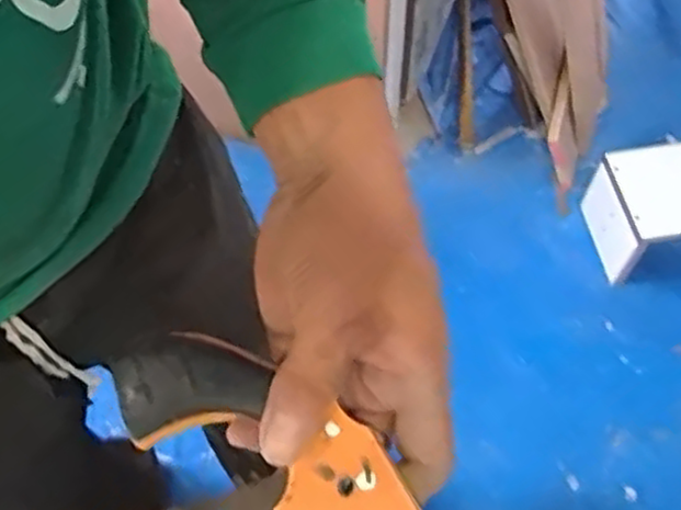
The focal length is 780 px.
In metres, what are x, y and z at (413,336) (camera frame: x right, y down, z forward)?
(0.030, 0.032, 0.317)

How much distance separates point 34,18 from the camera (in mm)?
277

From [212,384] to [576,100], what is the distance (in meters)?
1.318

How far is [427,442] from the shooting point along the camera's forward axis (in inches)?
13.06

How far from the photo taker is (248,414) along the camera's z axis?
0.337 m

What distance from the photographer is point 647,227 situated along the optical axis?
4.352 feet

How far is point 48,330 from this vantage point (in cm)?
52.2

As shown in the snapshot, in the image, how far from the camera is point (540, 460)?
1333 millimetres

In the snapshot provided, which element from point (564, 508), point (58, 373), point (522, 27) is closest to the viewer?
point (58, 373)

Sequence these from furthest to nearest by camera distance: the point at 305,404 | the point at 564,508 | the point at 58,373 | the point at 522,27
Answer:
1. the point at 522,27
2. the point at 564,508
3. the point at 58,373
4. the point at 305,404

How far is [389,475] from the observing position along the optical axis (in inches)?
12.55

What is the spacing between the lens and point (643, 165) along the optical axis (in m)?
1.365

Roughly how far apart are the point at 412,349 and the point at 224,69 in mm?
164

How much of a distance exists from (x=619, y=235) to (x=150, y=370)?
1.183 m

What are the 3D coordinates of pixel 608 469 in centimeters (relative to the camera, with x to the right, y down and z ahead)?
(44.3, 35.3, 130.2)

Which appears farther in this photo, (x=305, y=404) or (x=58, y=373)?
(x=58, y=373)

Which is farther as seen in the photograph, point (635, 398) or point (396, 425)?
point (635, 398)

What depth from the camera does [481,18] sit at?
1700 millimetres

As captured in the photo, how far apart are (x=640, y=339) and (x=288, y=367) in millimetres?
1238

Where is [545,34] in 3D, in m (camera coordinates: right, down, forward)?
(0.387, -0.416, 1.422)

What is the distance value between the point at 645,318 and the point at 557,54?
1.697 ft

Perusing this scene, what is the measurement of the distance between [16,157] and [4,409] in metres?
0.293

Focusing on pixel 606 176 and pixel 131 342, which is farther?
pixel 606 176
